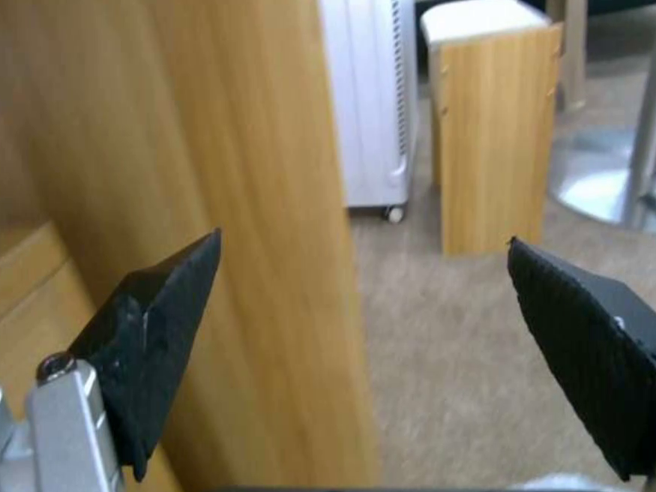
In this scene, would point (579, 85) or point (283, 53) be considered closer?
point (283, 53)

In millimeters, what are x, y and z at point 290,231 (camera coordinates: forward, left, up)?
(244, 25, 7)

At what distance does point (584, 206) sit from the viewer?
955 mm

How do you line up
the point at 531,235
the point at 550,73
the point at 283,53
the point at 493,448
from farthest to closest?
the point at 531,235
the point at 550,73
the point at 493,448
the point at 283,53

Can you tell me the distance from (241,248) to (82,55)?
0.13m

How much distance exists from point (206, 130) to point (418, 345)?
2.133 feet

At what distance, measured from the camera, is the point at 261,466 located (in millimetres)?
347

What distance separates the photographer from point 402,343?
797 mm

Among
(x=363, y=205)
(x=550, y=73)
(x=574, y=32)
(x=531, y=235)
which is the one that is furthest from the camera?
(x=574, y=32)

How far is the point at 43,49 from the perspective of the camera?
0.793 feet

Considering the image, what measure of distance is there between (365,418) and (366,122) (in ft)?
2.75

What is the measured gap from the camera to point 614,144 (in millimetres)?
1139

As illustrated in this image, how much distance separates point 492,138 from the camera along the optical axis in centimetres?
84.1

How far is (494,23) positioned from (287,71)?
2.461 ft

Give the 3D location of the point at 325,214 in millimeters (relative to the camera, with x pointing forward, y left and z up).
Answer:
(231, 2, 15)

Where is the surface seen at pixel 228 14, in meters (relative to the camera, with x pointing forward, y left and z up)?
(0.203, 0.055, 0.095)

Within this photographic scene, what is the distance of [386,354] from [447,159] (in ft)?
1.25

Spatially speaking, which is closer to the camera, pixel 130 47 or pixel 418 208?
pixel 130 47

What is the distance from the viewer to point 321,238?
0.778ft

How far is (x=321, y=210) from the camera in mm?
231

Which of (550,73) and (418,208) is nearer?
(550,73)

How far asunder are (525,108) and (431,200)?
420mm

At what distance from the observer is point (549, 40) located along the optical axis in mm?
745
